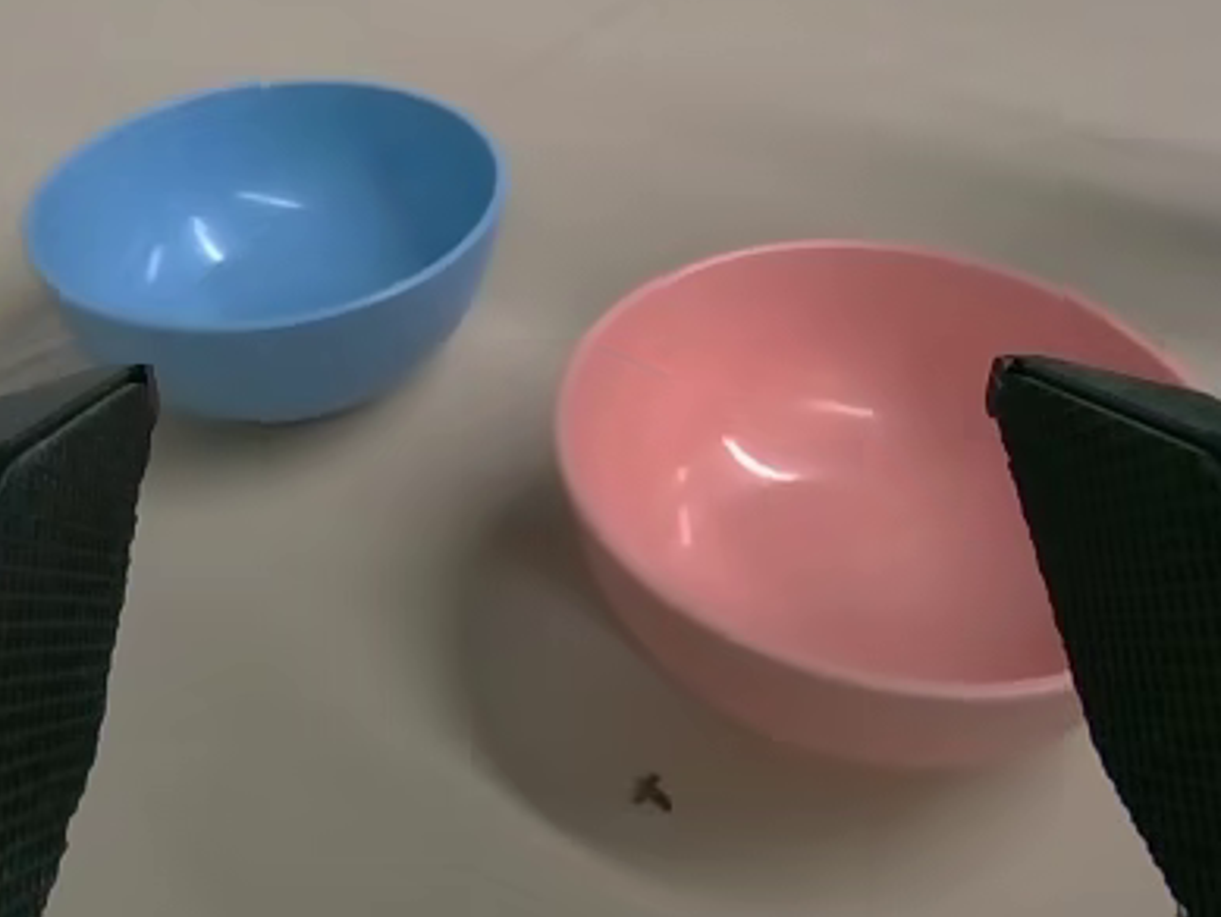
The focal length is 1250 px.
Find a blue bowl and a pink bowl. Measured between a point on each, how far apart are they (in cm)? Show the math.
Blue bowl: at (277, 243), depth ≈ 39.7 cm
Pink bowl: at (779, 438), depth ≈ 30.7 cm
Difference in the image plane ≈ 14.7 cm
Depth difference = 39.7 − 30.7 = 9.0 cm
Total distance = √(difference in the image plane² + depth difference²) = √(14.7² + 9.0²) = 17.2 cm
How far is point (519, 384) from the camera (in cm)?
34.4
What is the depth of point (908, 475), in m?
0.30
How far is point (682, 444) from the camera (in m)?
0.30
